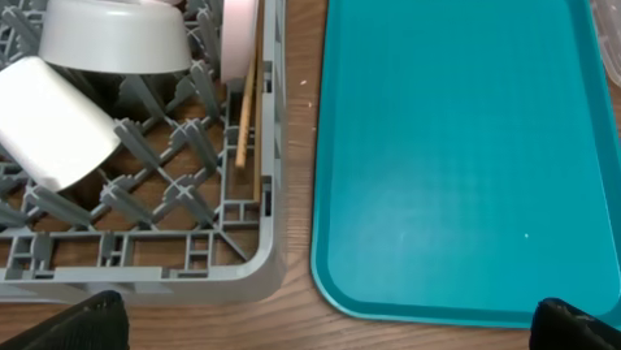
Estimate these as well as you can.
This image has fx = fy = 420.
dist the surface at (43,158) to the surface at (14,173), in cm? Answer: 10.6 cm
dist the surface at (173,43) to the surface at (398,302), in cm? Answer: 28.4 cm
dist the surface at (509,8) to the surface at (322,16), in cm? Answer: 22.1 cm
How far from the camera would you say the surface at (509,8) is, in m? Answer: 0.479 m
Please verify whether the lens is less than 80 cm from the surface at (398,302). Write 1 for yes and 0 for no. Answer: 1
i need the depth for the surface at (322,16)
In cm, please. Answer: 46.9 cm
